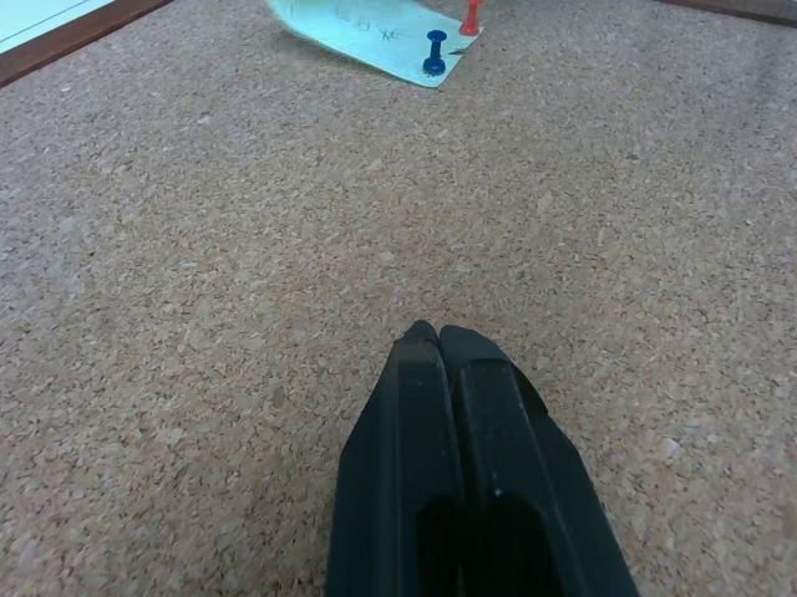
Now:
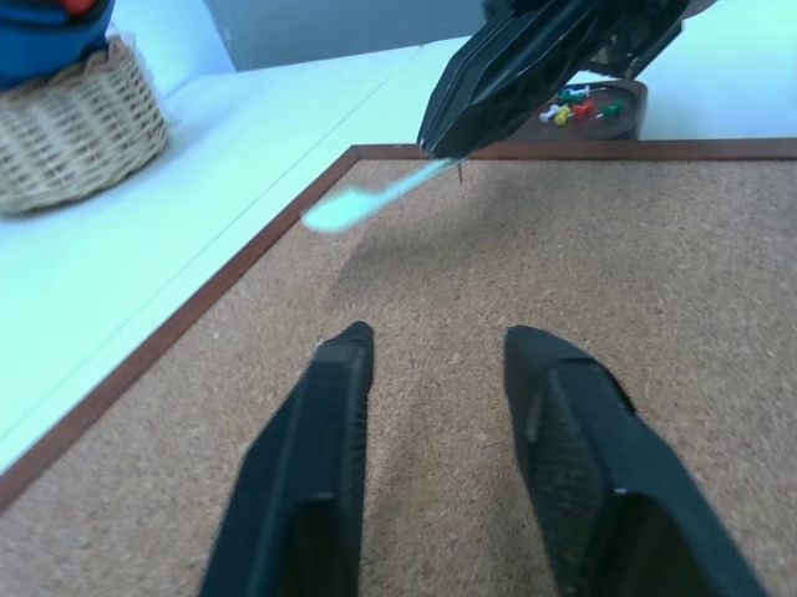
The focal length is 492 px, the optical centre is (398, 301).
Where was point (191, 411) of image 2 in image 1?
[4, 169]
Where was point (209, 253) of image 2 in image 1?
[85, 1]
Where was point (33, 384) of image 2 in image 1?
out of view
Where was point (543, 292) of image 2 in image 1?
[501, 114]
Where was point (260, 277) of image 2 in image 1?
[144, 34]
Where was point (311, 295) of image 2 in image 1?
[207, 65]
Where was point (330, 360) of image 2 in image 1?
on the gripper
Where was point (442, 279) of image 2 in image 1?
[380, 77]
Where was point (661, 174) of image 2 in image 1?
[667, 21]
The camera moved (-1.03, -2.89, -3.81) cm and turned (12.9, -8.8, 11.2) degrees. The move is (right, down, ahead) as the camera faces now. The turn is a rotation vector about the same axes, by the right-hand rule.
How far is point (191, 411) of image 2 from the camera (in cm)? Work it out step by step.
Match in image 1: (4, 169)
Lens distortion: small
With the camera's turn undone = (4, 169) rotated by (-12.9, 8.8, -11.2) degrees = (115, 352)
Disparity in x = 115 - 191 = -76 px
Pixels from centre = 115 - 398 = -283 px
Depth = (focal length * move right - pixels from centre * move ahead) / disparity = (492 * (-1.03) - (-283) * (-3.81)) / (-76) = (-506.76 - 1078.23) / (-76) = -1584.99 / (-76) = 20.9 cm
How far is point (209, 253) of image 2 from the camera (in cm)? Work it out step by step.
Match in image 1: (85, 1)
Lens distortion: too large to triangulate
Depth by eye ≈ 32.3 cm
